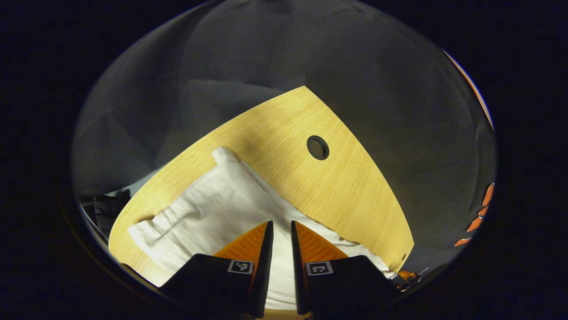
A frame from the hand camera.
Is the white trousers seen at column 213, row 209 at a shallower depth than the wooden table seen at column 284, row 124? Yes
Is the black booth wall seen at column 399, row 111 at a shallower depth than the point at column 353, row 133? Yes
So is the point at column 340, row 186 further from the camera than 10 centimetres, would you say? Yes
